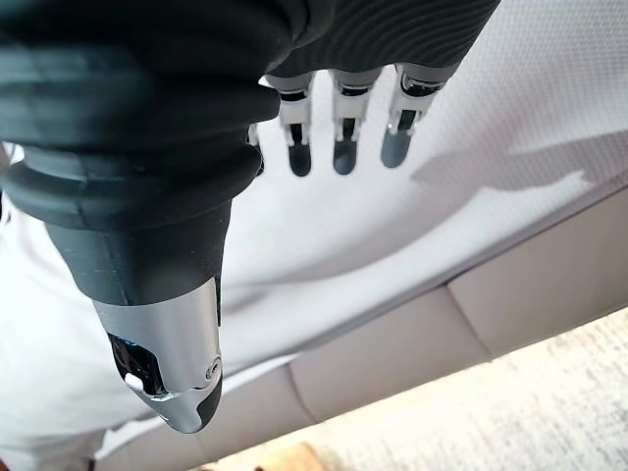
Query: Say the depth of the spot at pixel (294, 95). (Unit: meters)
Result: 0.124 meters
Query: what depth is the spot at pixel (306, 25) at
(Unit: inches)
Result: 2.5 inches
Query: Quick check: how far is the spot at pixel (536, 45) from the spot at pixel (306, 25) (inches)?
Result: 6.0 inches
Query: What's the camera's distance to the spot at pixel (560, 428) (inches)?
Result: 15.4 inches
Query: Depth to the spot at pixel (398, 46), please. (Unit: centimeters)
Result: 9.2 centimeters
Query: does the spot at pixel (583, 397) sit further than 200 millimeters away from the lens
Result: Yes
